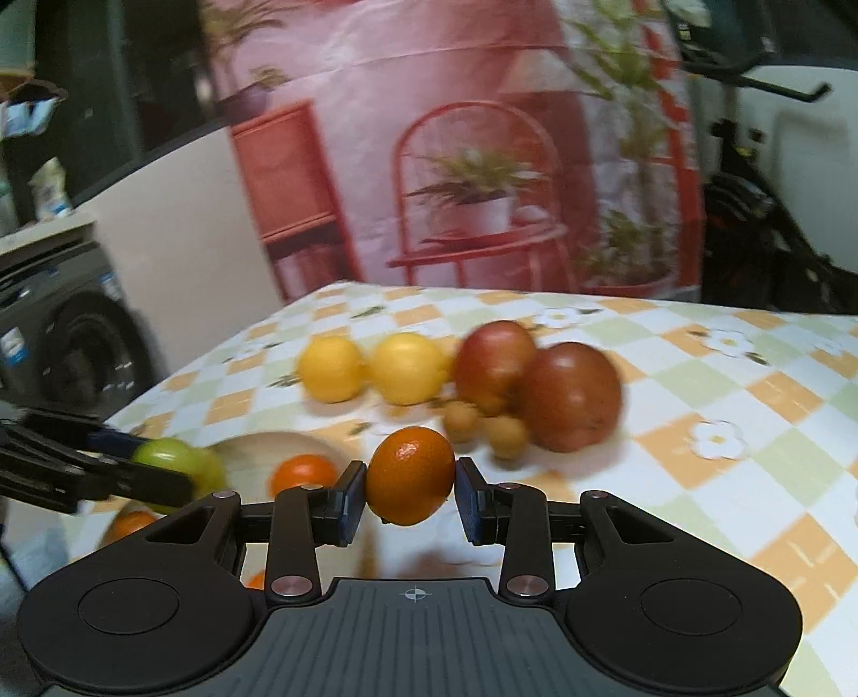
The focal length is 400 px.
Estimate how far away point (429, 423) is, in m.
0.29
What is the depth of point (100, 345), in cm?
100.7
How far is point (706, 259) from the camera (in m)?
1.01
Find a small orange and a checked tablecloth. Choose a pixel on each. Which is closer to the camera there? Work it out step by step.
Small orange: pixel (409, 474), depth ≈ 13.4 cm
Checked tablecloth: pixel (750, 407), depth ≈ 20.1 cm
Depths: 13.4 < 20.1
Answer: small orange
